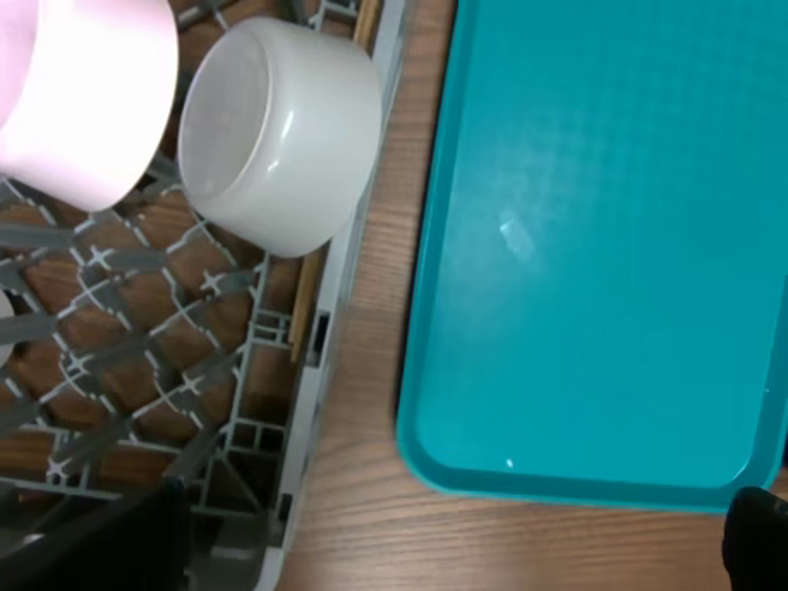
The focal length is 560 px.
Does the TCP fall short of the pink bowl at (x=67, y=69) after 35 centimeters along its heading? Return a boolean.
False
Does the TCP fall short of the cup at (x=277, y=140) after 9 centimeters along its heading? Return a boolean.
True
Give me the side offset to the cup at (x=277, y=140), measured from the fingertips.
Left 7.7 centimeters.
If the end effector should aim straight at the pink bowl at (x=67, y=69), what in-plane move is needed?
Left 16.6 centimeters and up 6.1 centimeters.
What vertical jog, in the gripper frame, puts the fingertips in line with the cup at (x=277, y=140)?
Up 3.3 centimeters.
